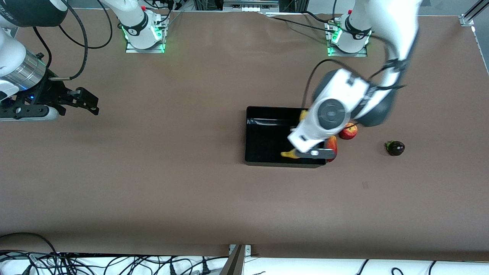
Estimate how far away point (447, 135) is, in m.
1.116
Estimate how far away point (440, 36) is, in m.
1.288
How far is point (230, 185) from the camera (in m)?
1.044
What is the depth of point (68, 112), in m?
1.153
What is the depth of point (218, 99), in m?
1.175
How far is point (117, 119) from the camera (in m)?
1.141
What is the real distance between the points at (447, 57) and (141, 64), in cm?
152.6
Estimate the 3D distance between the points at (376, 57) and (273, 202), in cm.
88.2
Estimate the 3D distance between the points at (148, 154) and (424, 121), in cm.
125.0
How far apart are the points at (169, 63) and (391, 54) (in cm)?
97.7
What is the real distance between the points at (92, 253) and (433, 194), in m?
1.385
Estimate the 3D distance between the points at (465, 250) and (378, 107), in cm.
83.8
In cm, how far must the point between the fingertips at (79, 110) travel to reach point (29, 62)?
22.0
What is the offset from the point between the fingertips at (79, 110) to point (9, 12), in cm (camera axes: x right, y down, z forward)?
5.2, -13.9, -25.8
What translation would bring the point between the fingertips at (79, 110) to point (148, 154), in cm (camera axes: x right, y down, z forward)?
2.9, 14.5, 41.0
